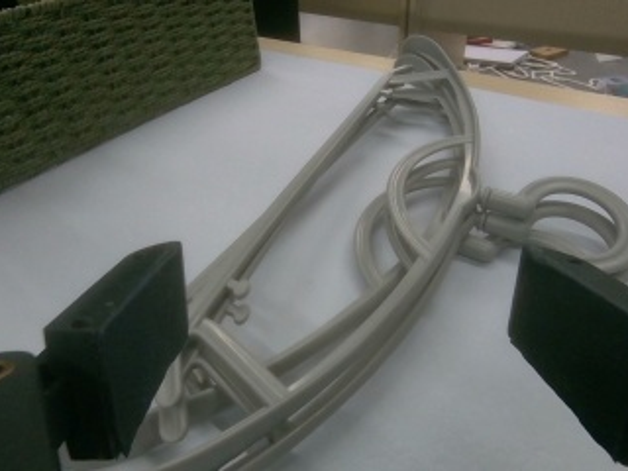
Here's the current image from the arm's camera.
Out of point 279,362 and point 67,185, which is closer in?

Point 279,362, by the look of it.

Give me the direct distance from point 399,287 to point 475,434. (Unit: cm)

Around 6.7 cm.

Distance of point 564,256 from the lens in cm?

The depth is 9.1 cm.

